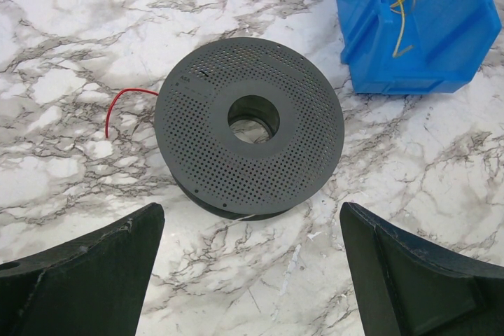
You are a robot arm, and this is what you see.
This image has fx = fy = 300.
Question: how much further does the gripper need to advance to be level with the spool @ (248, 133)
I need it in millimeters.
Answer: Approximately 201 mm.

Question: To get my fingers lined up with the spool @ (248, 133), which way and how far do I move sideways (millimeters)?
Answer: Left by 15 mm.

